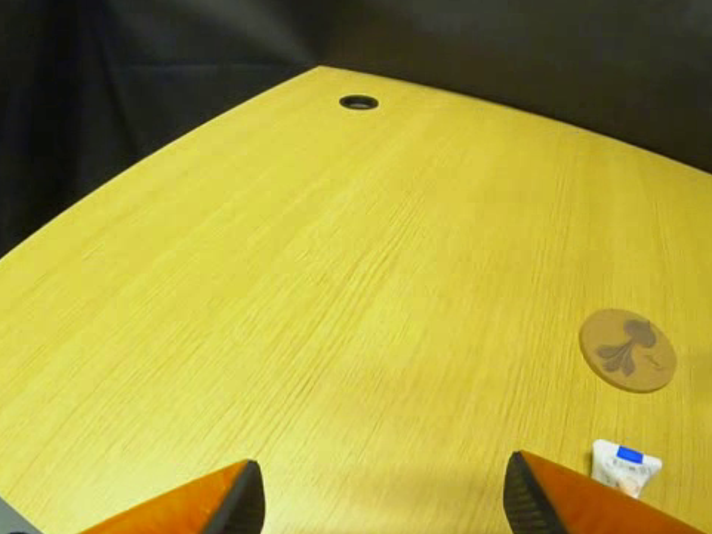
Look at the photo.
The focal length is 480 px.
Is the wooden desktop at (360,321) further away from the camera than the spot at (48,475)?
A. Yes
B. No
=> A
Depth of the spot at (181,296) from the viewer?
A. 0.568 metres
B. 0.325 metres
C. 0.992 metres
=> B
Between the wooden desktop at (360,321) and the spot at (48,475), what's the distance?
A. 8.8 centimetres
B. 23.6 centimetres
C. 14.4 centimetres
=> B
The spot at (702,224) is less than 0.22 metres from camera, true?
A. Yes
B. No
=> B
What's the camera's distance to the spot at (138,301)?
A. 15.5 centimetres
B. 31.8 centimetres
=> B
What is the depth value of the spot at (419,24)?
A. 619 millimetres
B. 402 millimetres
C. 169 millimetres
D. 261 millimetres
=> A
